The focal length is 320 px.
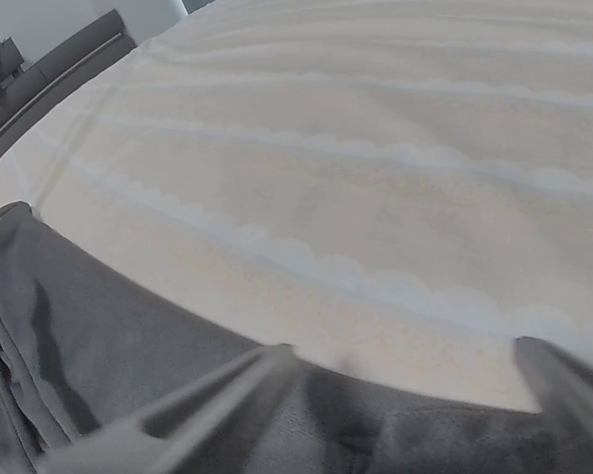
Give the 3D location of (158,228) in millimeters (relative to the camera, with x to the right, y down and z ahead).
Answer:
(-92, -3, 216)

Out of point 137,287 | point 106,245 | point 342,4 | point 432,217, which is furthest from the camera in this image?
point 342,4

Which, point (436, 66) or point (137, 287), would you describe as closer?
point (137, 287)

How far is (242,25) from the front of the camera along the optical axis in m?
0.497

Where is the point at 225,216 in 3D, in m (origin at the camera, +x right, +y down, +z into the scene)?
(-0.042, -0.011, 0.196)

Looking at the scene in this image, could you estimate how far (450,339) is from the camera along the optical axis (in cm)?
10.6

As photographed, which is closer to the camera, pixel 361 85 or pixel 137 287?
pixel 137 287

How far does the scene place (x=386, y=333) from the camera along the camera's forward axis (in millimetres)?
119

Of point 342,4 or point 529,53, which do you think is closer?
point 529,53

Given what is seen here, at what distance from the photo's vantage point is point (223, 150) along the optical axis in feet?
0.799

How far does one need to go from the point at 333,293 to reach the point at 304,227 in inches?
1.64

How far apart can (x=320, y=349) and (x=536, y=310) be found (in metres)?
0.084

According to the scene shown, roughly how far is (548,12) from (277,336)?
0.376 meters

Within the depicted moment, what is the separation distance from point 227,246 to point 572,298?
0.165 metres

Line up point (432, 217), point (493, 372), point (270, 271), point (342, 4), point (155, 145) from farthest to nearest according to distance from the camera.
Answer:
point (342, 4)
point (155, 145)
point (270, 271)
point (432, 217)
point (493, 372)

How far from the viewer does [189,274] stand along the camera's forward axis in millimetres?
180

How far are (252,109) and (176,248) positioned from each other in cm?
13.7

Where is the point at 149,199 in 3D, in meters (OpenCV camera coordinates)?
(-0.112, -0.025, 0.243)

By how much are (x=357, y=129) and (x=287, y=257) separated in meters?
0.096

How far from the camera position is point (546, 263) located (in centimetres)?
10.2

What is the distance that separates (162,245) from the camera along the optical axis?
0.204 m

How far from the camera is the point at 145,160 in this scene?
0.938 feet

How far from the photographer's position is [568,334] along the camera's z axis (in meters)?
0.085
